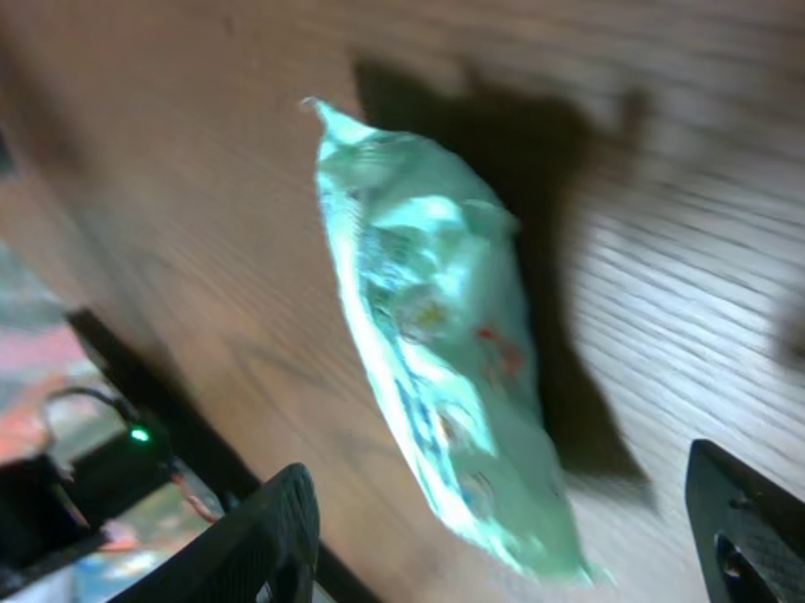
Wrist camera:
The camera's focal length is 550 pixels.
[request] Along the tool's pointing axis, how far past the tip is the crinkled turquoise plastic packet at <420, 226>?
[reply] The approach depth from the fingertips to the crinkled turquoise plastic packet at <420, 226> is about 1.4 inches.
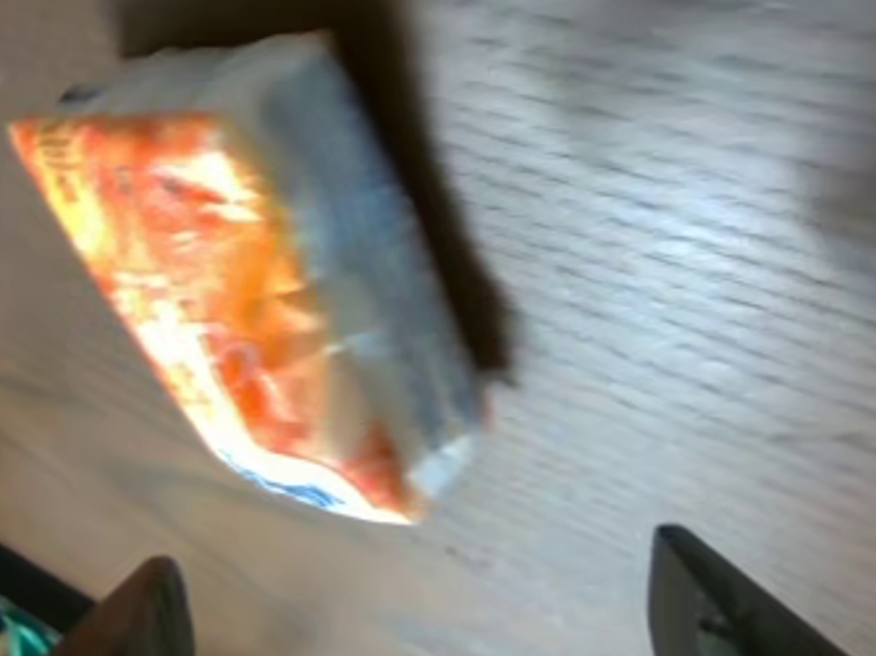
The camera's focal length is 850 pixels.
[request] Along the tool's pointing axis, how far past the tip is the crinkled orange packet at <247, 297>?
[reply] The approach depth from the fingertips to the crinkled orange packet at <247, 297> is about 1.3 inches.
